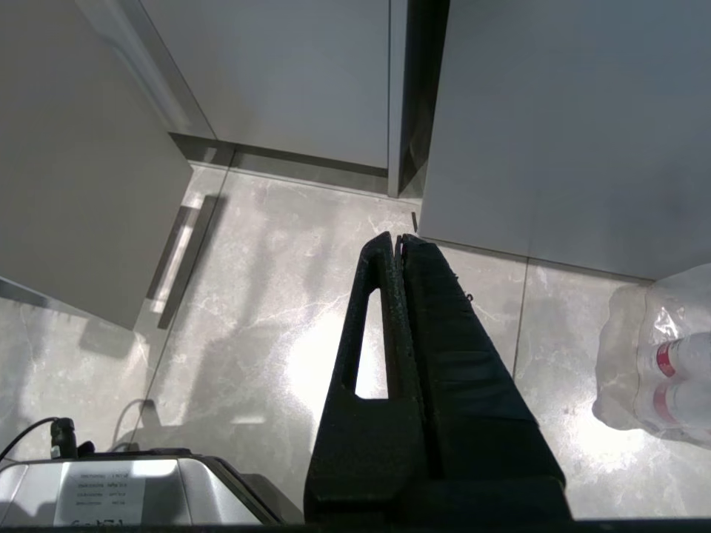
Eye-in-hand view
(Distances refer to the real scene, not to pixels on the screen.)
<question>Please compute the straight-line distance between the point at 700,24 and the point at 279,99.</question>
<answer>approximately 20.5 inches</answer>
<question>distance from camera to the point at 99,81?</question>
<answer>approximately 23.9 inches</answer>
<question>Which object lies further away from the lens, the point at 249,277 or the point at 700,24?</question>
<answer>the point at 249,277</answer>
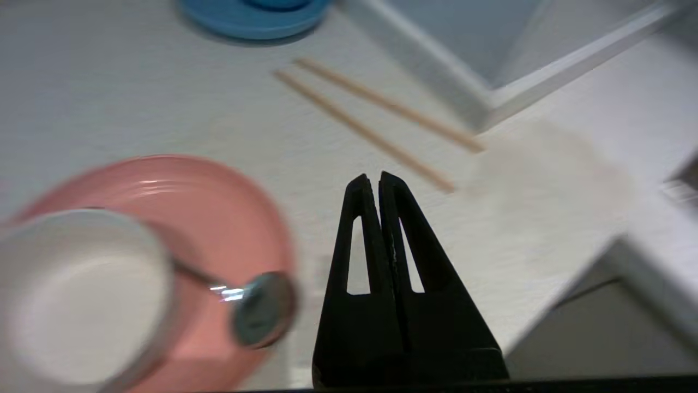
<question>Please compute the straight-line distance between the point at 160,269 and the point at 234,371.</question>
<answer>approximately 3.4 inches</answer>
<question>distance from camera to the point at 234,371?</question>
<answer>approximately 9.2 inches</answer>
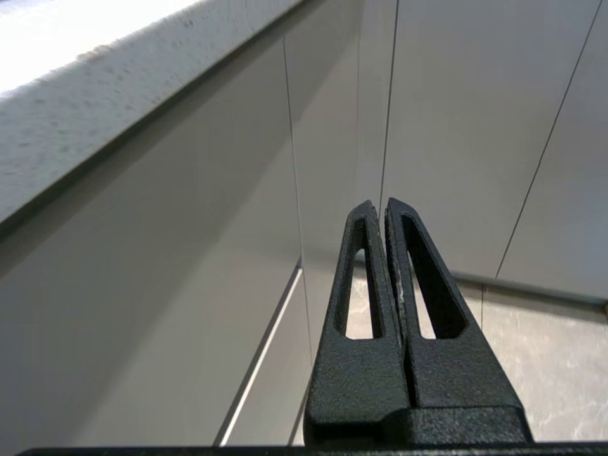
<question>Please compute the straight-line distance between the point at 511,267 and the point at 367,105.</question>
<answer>approximately 21.5 inches</answer>
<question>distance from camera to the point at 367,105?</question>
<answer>approximately 32.5 inches</answer>
